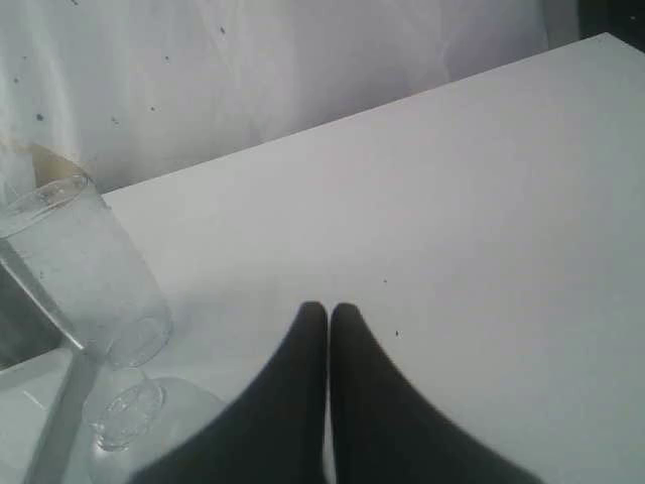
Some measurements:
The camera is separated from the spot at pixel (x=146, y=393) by 388 mm.
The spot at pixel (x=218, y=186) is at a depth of 700 mm.
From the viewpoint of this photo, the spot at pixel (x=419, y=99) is 707 mm away.
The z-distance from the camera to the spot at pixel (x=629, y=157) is 425 mm.
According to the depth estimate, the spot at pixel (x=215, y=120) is 808 mm from the camera.
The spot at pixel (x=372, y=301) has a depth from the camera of 388 mm.
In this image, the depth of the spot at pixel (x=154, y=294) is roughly 437 mm.
